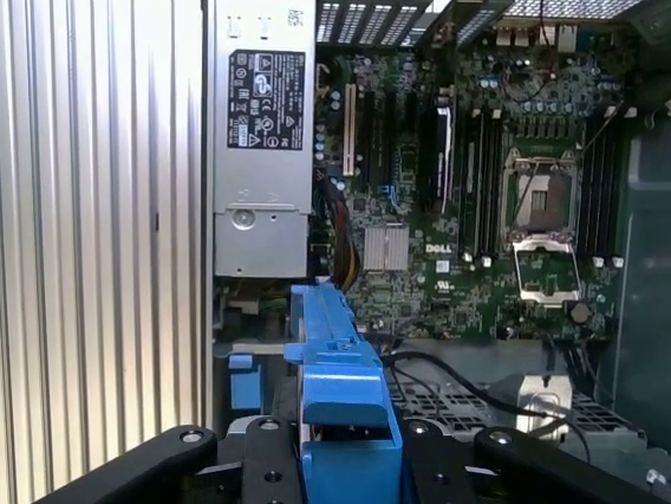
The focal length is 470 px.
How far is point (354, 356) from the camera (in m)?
0.126
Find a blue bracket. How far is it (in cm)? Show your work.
Location: (352, 476)
Edges: (301, 408), (388, 394)
Apparent span = √((388 - 301)² + (408 - 394)²) = 88 px
Actual span ≈ 2.1 cm
Depth = focal length · actual span / apparent span = 470 · 2.1 / 88 = 11.2 cm
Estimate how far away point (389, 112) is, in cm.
46.0
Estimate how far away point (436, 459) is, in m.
0.101
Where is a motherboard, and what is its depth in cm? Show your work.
Location: (475, 160)
Edges: (473, 47), (473, 337)
Apparent span = 337 - 47 = 290 px
Actual span ≈ 29.2 cm
Depth = focal length · actual span / apparent span = 470 · 29.2 / 290 = 47.3 cm
